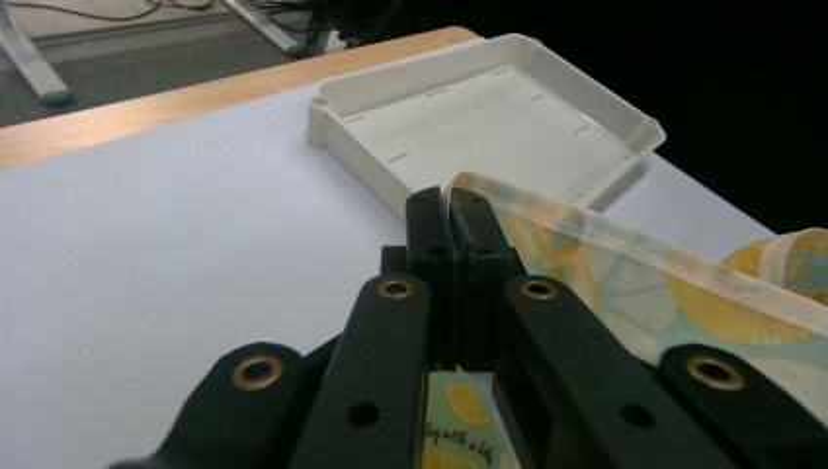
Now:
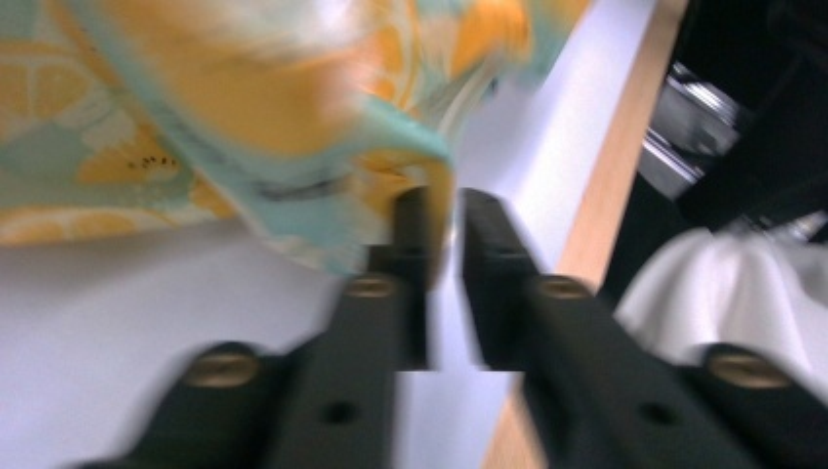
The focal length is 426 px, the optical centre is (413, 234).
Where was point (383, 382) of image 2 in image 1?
on the gripper
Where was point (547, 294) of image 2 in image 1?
on the gripper
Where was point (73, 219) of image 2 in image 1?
out of view
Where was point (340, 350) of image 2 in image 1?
on the gripper
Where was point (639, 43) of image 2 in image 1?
out of view
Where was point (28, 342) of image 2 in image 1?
out of view
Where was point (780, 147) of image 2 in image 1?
out of view
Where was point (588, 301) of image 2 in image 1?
on the gripper
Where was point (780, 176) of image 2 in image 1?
out of view
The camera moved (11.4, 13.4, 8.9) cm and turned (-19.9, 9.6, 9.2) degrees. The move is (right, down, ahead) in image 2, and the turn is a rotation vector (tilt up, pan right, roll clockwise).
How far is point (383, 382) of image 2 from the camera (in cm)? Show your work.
Match in image 1: it moves with the camera, so can't triangulate
Depth ≈ 5.6 cm
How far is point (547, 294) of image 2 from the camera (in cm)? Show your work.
Match in image 1: it moves with the camera, so can't triangulate
Depth ≈ 7.3 cm
